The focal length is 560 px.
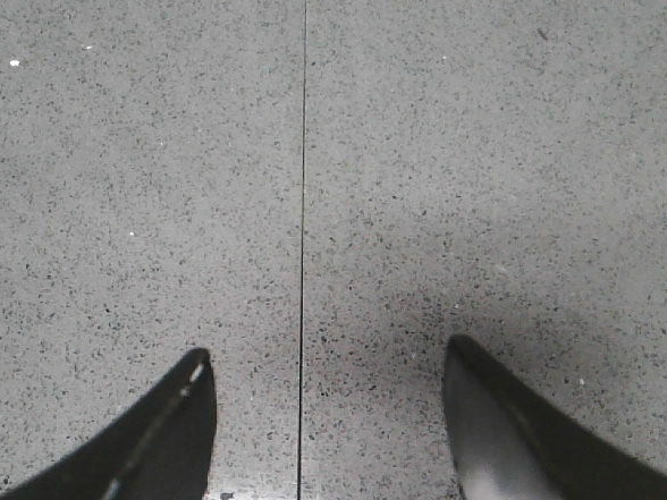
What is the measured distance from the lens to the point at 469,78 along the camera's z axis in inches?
15.34

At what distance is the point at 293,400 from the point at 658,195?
26.6 centimetres

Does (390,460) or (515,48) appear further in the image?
(515,48)

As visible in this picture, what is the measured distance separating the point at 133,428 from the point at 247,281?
26.9 cm

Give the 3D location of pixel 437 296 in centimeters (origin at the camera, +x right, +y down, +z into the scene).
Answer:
(6.4, 2.9, 34.8)

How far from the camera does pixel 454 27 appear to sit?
401 mm

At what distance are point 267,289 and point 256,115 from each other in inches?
4.85

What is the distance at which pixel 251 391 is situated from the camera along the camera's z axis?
0.333 metres

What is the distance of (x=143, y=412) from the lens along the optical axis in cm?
8.8

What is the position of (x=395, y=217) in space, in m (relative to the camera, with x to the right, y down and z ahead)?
(0.040, -0.021, 0.362)

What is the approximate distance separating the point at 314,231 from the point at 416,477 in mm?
156

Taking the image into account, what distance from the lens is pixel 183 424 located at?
0.090 metres

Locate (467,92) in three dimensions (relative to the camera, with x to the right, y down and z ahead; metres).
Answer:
(0.093, -0.109, 0.387)

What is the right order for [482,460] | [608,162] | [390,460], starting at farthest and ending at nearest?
[608,162] → [390,460] → [482,460]

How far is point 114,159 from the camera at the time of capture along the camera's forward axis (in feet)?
1.225

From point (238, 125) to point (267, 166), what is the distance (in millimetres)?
37

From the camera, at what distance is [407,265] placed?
35.3cm

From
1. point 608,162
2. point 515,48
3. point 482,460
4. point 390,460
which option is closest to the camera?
point 482,460

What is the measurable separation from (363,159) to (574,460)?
314 mm

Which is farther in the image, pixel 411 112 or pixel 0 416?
pixel 411 112

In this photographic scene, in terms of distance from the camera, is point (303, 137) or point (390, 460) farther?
point (303, 137)

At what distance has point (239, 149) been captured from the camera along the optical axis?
375mm

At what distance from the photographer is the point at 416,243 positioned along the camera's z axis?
35.7cm
